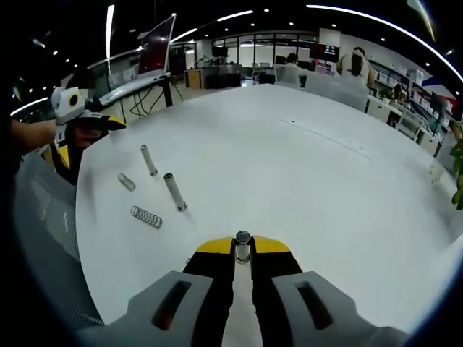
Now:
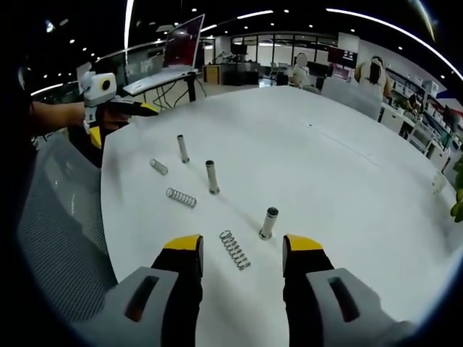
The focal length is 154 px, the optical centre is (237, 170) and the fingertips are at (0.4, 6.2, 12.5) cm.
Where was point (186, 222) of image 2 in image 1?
[152, 245]
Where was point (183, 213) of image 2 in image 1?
[149, 234]
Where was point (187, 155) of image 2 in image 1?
[154, 166]
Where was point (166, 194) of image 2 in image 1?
[131, 213]
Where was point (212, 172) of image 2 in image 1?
[173, 187]
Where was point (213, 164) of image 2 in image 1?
[173, 178]
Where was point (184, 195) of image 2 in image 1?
[148, 214]
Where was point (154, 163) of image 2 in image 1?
[122, 178]
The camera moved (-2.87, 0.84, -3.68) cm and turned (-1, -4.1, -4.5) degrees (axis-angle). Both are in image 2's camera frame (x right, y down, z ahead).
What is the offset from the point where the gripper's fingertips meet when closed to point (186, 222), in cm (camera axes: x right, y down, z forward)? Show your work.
Match in image 1: (152, 245)
Lens distortion: too large to triangulate
Depth by eye ≈ 19.8 cm
Right of the camera ≈ -7.2 cm
Down from the camera ≈ 7.3 cm
From the fingertips = (right, down, depth) - fingertips = (-7.2, 7.3, 19.8) - (0.4, 6.2, 12.5) = (-7.6, 1.1, 7.3) cm
Between the fingers? no
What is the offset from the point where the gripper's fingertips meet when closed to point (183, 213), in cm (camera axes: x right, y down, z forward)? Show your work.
Match in image 1: (149, 234)
Lens distortion: too large to triangulate
Depth by eye ≈ 20.8 cm
Right of the camera ≈ -7.9 cm
Down from the camera ≈ 6.3 cm
From the fingertips = (right, down, depth) - fingertips = (-7.9, 6.3, 20.8) - (0.4, 6.2, 12.5) = (-8.3, 0.1, 8.3) cm
Between the fingers? no
